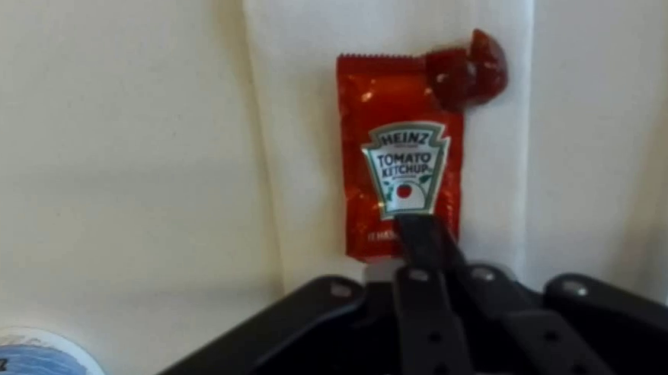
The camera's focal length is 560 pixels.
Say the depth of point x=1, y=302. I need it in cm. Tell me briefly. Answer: Point x=1, y=302 sits 20.7 cm from the camera.
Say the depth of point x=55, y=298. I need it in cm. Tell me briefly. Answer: Point x=55, y=298 sits 20.5 cm from the camera.
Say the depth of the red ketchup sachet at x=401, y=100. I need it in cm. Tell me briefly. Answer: The red ketchup sachet at x=401, y=100 sits 16.4 cm from the camera.
